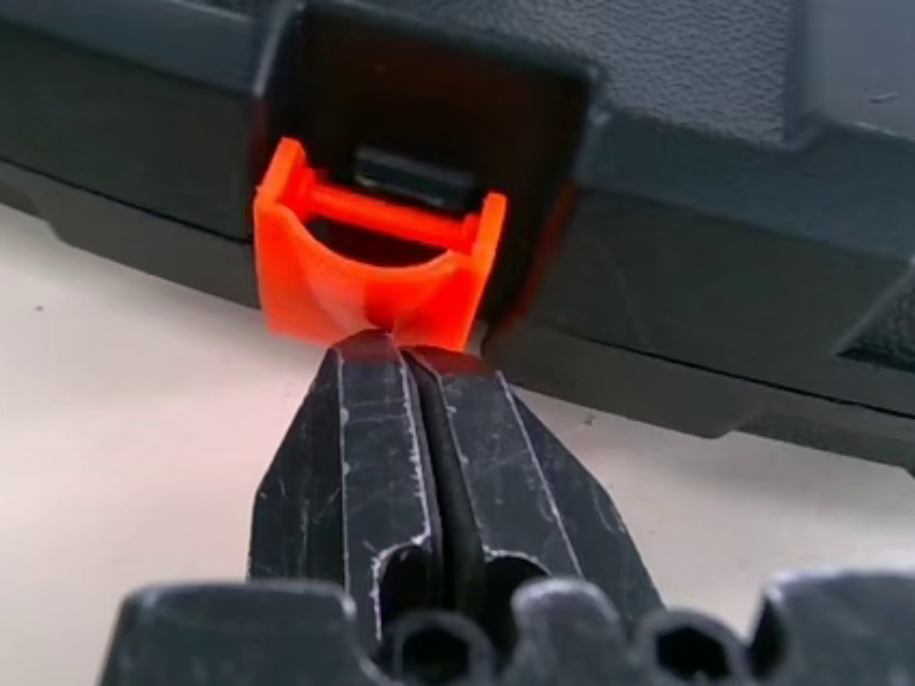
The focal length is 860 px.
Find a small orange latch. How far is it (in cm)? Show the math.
Location: (324, 295)
Edge pixels: (254, 227), (483, 287)
Apparent span = √((483 - 254)² + (287 - 227)²) = 237 px
Actual span ≈ 2.7 cm
Depth = focal length · actual span / apparent span = 860 · 2.7 / 237 = 9.8 cm
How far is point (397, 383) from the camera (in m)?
0.086
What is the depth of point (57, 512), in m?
0.131
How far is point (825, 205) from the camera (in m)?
0.091
